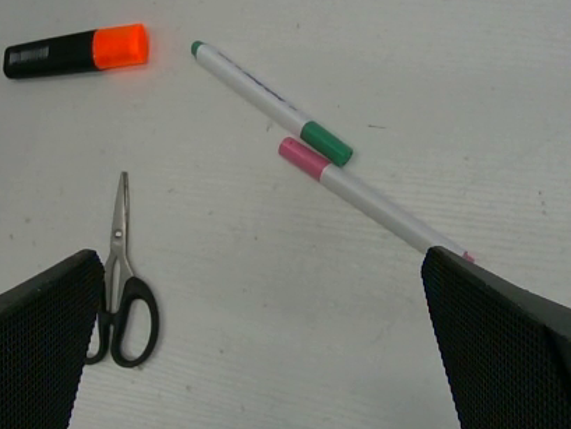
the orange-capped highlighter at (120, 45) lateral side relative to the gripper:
left
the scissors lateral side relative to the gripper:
left
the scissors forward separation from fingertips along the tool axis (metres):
0.080
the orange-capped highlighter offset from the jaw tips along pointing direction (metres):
0.210
